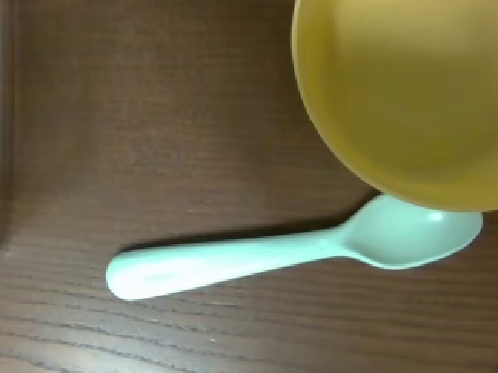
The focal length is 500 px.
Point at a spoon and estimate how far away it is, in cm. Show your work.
Location: (398, 235)
Edges: (109, 264), (482, 222)
Size in the image = √((482 − 109)² + (264 − 222)²) = 375 px
Real size ≈ 16.0 cm
Depth = focal length × real size ÷ size in the image = 500 × 16.0 ÷ 375 = 21.3 cm
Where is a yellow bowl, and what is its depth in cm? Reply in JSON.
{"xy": [477, 82], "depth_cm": 20.5}
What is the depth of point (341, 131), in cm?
20.1
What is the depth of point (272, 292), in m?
0.225
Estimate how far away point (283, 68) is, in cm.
21.4
